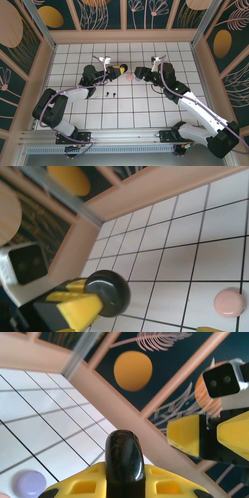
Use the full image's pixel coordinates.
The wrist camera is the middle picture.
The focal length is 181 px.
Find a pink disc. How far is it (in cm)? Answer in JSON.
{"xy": [229, 302], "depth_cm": 30.6}
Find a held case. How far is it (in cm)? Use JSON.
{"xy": [108, 292], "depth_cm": 16.6}
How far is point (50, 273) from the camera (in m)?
0.741
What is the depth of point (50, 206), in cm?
75.4
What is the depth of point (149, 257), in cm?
52.7
